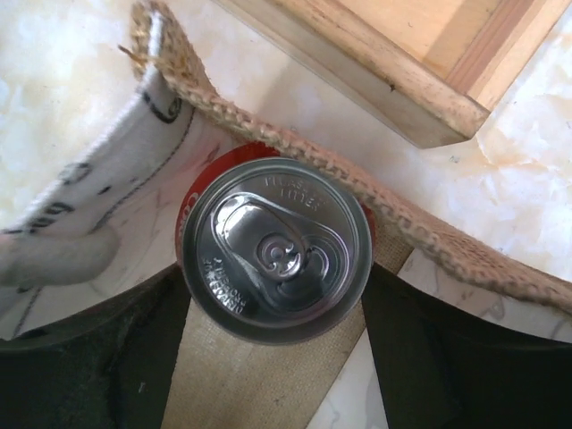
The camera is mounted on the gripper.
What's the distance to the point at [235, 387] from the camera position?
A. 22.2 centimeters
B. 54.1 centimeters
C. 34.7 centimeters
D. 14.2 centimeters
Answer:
A.
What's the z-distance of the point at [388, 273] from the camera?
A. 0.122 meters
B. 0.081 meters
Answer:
A.
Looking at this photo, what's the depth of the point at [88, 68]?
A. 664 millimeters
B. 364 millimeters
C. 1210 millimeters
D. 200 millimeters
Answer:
D.
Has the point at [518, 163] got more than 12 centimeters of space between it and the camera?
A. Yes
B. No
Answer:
A.
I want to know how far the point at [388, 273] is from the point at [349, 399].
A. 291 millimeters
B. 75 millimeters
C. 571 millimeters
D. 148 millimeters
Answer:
D.
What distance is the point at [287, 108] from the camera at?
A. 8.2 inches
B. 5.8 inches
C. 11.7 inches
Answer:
A.
